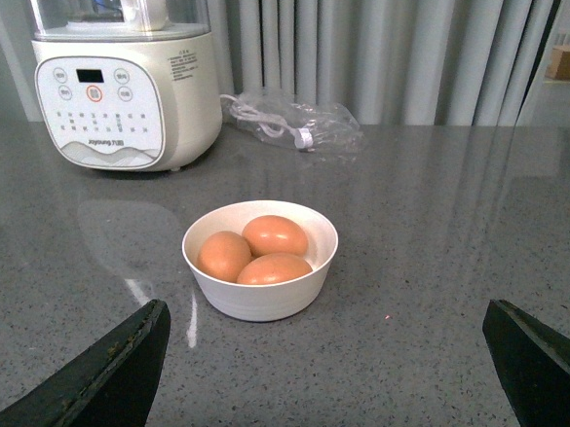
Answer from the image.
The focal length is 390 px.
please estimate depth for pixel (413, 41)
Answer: Approx. 67.7 centimeters.
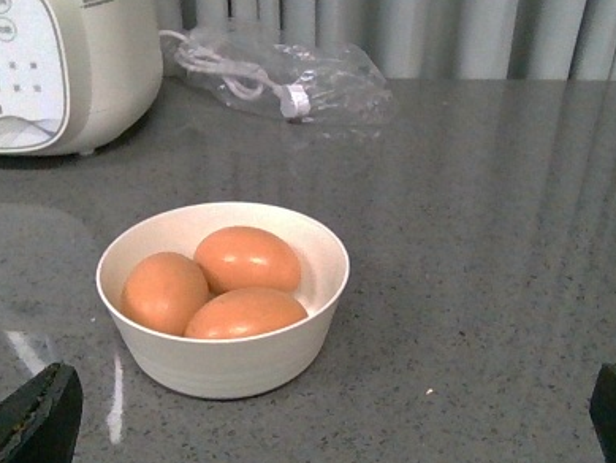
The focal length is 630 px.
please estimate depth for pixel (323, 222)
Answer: Approx. 43.4 centimeters.
